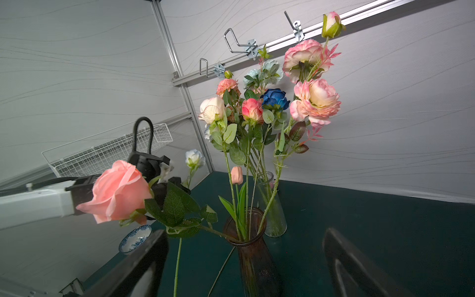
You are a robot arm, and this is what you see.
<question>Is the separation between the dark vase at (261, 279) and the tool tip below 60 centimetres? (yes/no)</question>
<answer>Yes</answer>
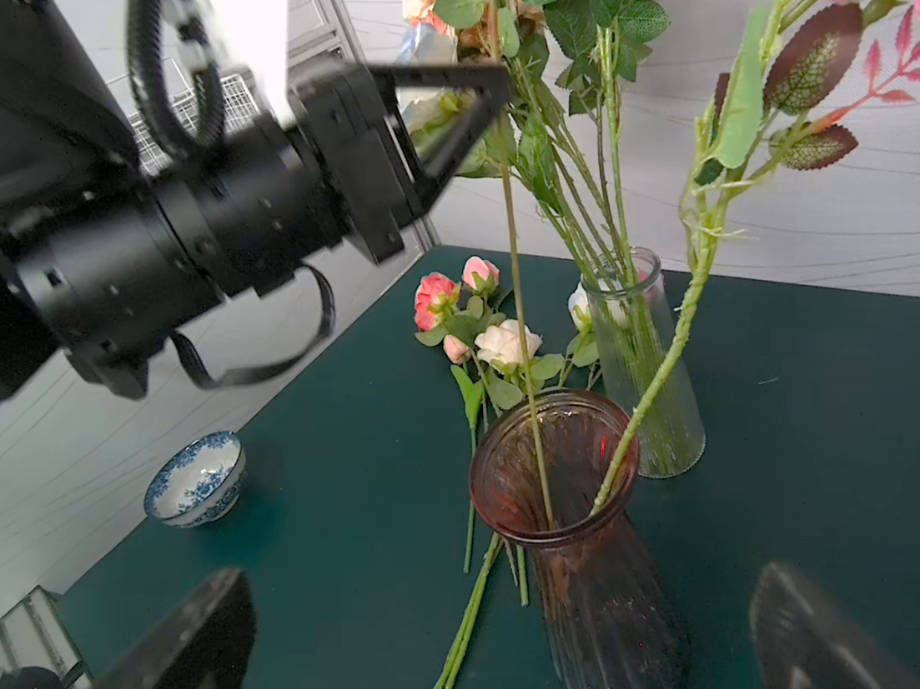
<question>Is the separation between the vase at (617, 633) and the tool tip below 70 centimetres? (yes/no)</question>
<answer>Yes</answer>
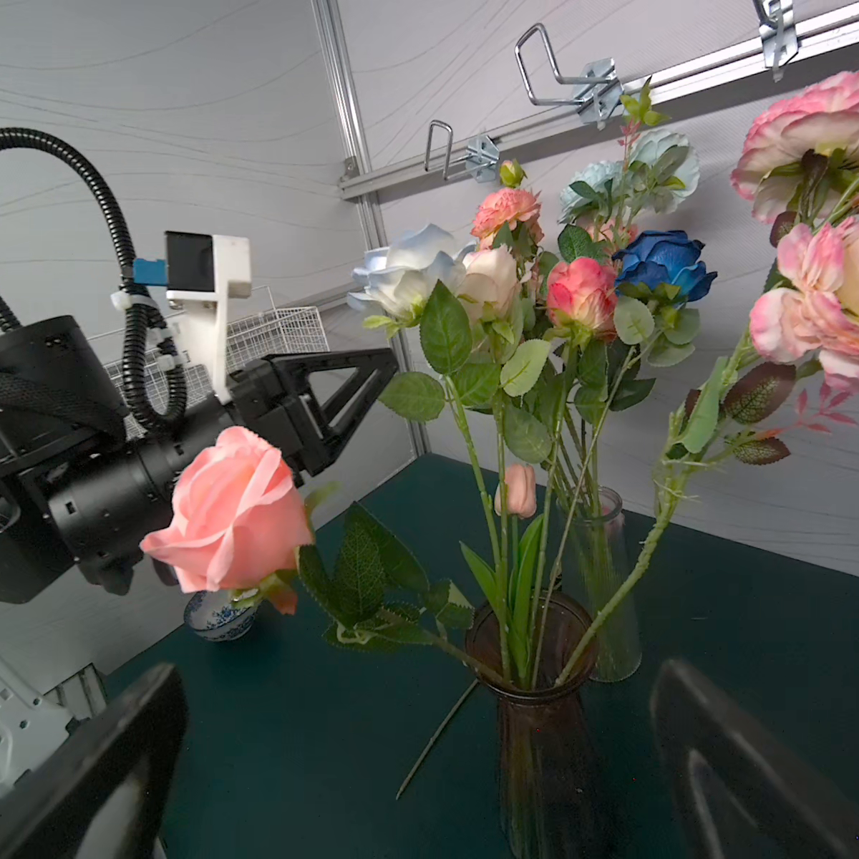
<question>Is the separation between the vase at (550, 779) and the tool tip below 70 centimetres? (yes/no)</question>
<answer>Yes</answer>
